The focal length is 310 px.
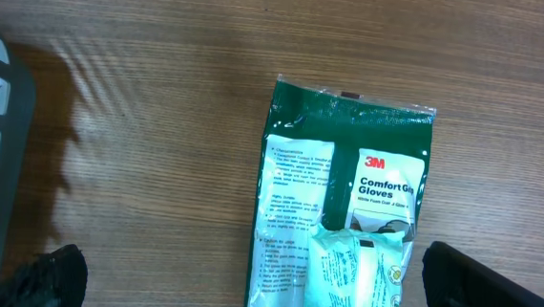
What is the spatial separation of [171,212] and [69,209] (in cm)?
7.4

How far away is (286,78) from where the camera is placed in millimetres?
252

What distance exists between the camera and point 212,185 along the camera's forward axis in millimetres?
240

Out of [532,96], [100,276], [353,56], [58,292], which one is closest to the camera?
[58,292]

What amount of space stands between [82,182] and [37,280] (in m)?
0.18

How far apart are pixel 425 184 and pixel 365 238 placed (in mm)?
83

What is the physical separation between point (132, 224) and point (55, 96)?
11.2 centimetres

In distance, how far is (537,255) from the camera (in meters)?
0.28

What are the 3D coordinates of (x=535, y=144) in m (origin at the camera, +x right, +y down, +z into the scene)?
(0.237, -0.008, 0.282)

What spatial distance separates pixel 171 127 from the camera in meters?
0.24

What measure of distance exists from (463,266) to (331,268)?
0.14m

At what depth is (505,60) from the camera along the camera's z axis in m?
0.28

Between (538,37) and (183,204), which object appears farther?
(538,37)

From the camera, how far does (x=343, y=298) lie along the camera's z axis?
20.2 centimetres

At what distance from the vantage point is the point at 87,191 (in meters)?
0.23

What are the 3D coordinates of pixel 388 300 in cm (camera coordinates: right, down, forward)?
(7.8, 9.8, 20.8)

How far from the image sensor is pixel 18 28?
22.4cm

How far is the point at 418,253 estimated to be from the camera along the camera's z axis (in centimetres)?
8.3

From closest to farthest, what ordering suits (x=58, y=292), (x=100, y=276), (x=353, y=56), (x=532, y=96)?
(x=58, y=292), (x=100, y=276), (x=353, y=56), (x=532, y=96)

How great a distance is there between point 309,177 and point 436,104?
0.439ft

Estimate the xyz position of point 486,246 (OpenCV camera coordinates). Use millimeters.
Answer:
(185, 80, 271)

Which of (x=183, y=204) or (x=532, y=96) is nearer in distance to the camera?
(x=183, y=204)

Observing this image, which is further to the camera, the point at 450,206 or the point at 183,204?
the point at 450,206
